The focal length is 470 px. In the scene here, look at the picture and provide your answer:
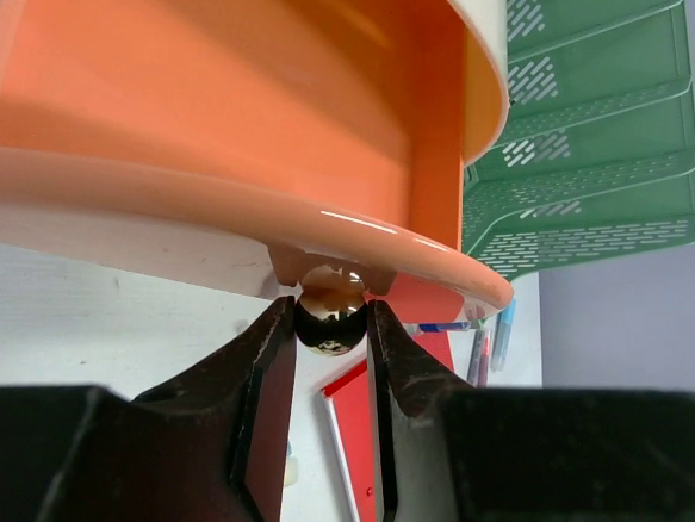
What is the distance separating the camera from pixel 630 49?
50.6 cm

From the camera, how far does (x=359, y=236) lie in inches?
3.78

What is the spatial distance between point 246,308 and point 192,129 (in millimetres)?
242

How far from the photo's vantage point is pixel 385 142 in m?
0.227

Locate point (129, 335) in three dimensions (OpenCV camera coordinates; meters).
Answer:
(-0.144, 0.049, 0.307)

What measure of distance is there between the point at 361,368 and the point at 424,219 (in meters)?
0.260

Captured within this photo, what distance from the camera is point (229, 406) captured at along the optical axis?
69mm

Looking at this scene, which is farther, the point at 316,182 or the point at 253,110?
the point at 316,182

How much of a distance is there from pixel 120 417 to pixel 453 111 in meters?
0.215

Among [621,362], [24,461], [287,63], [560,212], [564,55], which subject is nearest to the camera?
[24,461]

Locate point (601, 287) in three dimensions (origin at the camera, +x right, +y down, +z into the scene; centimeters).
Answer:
(47.8, 5.1, 87.4)

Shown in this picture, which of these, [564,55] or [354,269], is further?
[564,55]

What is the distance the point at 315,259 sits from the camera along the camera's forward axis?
0.356 ft

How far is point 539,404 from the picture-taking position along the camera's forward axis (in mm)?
33

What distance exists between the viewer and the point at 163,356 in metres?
0.325

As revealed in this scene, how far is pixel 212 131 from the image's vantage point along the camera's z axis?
0.159 meters

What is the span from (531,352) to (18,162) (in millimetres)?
858

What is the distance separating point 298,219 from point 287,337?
47mm

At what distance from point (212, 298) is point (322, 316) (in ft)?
0.800

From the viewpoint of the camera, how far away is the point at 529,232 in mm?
664

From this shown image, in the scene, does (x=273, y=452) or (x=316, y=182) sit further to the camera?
(x=316, y=182)

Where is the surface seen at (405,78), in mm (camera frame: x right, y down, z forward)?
(29, -91, 232)

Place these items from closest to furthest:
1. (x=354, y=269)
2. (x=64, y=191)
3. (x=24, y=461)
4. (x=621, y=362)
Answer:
(x=24, y=461) → (x=64, y=191) → (x=354, y=269) → (x=621, y=362)
